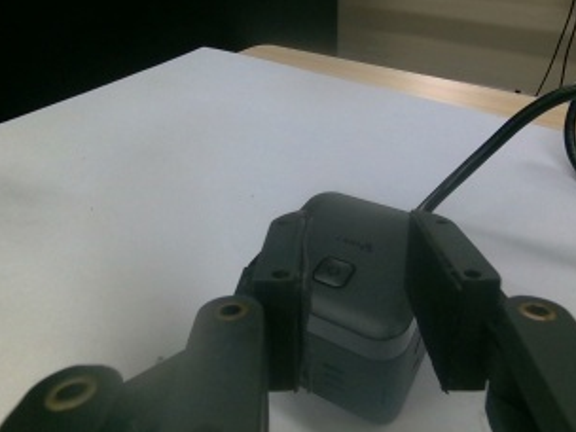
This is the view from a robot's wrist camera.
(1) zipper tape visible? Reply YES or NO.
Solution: NO.
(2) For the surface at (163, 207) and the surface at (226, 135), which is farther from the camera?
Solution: I'd go with the surface at (226, 135).
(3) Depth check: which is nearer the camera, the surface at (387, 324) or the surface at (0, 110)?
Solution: That's the surface at (387, 324).
